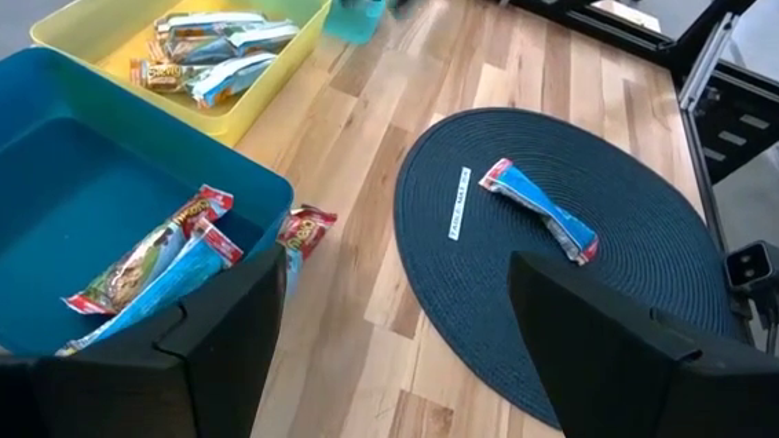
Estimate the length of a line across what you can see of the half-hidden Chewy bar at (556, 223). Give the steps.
Real span ≈ 13.3 cm
Edges: (491, 169), (594, 254)
Apparent span = sqrt((594 - 491)^2 + (254 - 169)^2) = 134 px
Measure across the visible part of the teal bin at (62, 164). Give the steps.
Real span ≈ 19.6 cm
Edges: (1, 344), (140, 98)
Apparent span = sqrt((140 - 1)^2 + (344 - 98)^2) = 283 px
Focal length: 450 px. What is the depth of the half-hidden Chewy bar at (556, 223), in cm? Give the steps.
Depth = focal length * real span / apparent span = 450 * 13.3 / 134 = 44.7 cm
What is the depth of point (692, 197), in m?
0.561
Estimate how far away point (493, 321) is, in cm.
38.6
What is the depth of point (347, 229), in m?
0.408
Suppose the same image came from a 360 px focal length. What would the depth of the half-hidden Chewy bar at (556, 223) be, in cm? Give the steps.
Depth = focal length * real span / apparent span = 360 * 13.3 / 134 = 35.7 cm
